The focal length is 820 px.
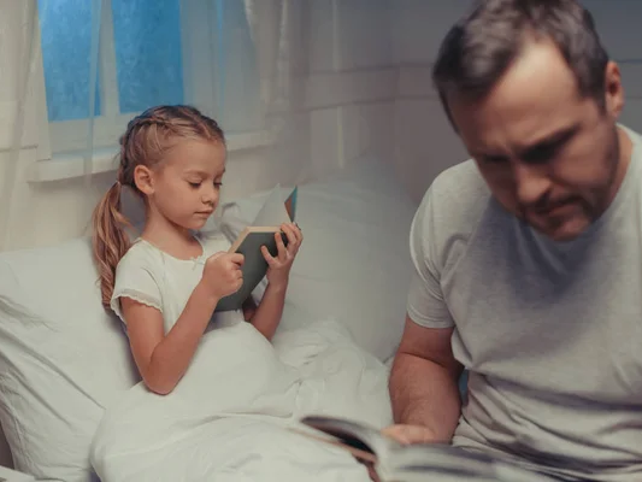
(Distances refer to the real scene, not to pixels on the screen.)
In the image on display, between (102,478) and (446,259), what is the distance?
52 centimetres

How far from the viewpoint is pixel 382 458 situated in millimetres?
871

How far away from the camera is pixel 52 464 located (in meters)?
1.11

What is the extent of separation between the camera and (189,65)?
5.04 feet

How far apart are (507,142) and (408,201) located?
3.86 ft

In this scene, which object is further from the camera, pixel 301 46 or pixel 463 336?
pixel 301 46

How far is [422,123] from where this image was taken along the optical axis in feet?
7.59

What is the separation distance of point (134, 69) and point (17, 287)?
1.69ft

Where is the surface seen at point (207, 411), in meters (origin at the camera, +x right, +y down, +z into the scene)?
(-0.15, 0.23, 1.10)

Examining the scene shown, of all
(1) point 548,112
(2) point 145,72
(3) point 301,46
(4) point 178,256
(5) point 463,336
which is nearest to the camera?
(1) point 548,112

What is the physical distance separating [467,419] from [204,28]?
886 millimetres

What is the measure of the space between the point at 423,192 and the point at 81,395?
141 centimetres

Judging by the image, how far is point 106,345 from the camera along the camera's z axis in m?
1.20

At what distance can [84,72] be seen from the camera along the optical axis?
133cm

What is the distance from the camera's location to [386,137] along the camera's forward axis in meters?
2.30

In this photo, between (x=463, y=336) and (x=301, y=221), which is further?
(x=301, y=221)

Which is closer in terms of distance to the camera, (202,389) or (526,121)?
(526,121)

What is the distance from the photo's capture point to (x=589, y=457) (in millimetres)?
964

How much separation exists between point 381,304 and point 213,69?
0.56 metres

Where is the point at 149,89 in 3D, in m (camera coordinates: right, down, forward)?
(-0.32, -0.28, 1.51)

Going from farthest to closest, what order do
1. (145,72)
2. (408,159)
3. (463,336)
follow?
1. (408,159)
2. (145,72)
3. (463,336)

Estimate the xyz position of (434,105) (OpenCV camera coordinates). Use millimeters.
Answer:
(315, -378, 2281)

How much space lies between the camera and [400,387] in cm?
118
